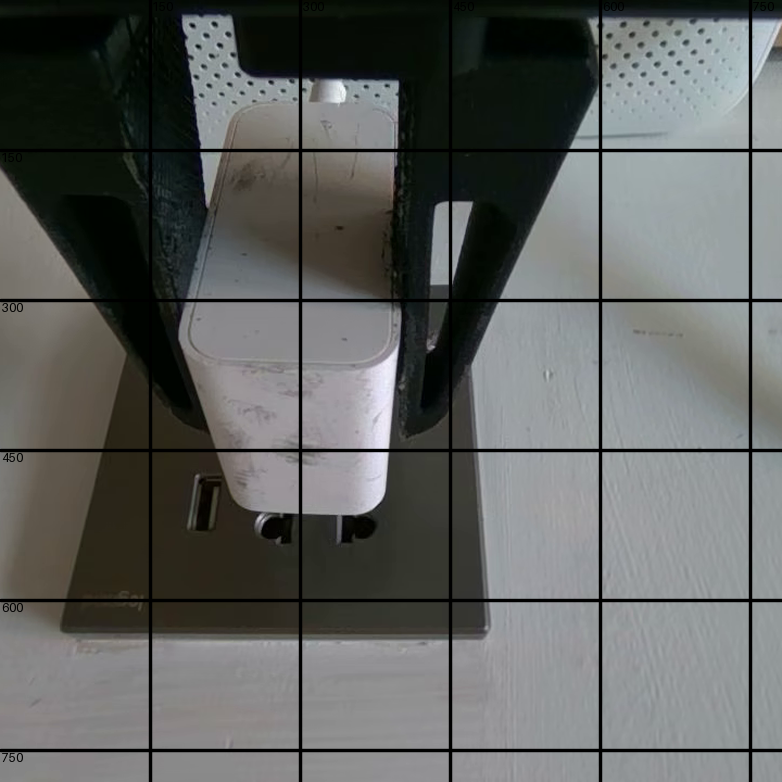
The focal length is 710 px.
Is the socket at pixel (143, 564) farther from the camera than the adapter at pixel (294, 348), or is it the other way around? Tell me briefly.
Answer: The socket, by depth.
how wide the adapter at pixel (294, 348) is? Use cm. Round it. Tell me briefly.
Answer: Just about 3 cm.
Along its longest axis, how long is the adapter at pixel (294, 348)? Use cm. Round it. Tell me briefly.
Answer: Best guess, 7 cm.
